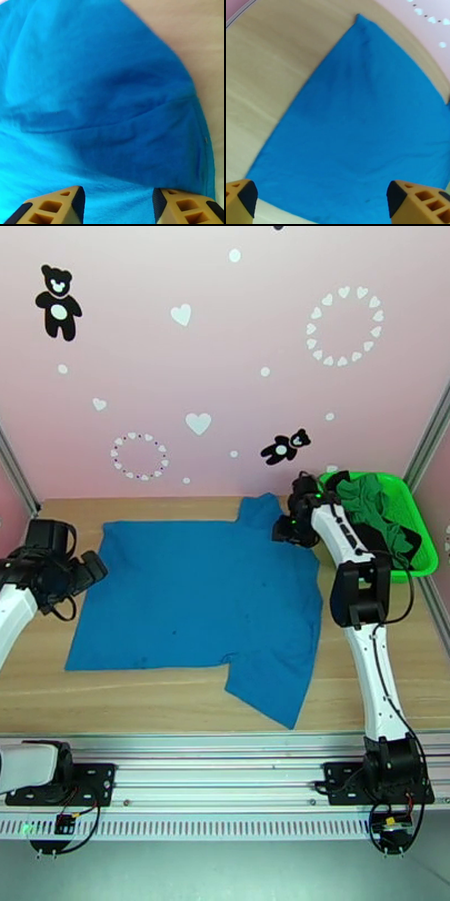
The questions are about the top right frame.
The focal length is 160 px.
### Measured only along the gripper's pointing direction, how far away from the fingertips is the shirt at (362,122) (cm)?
Still 19.6 centimetres.

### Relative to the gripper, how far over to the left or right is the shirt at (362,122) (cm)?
Roughly 8.1 centimetres right.

